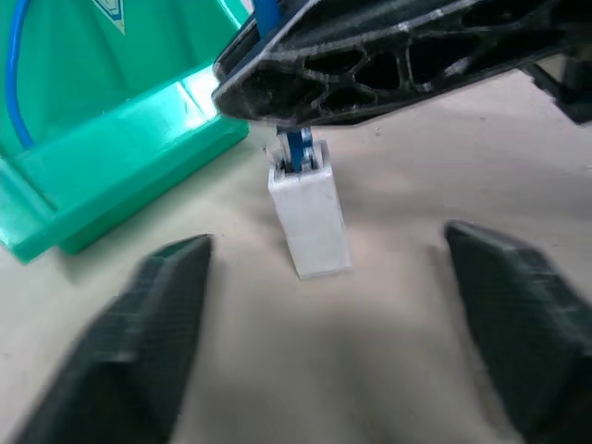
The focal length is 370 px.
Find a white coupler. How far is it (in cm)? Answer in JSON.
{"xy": [310, 222], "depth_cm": 9.7}
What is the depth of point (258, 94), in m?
0.071
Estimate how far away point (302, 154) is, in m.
0.091
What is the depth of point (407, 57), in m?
0.061
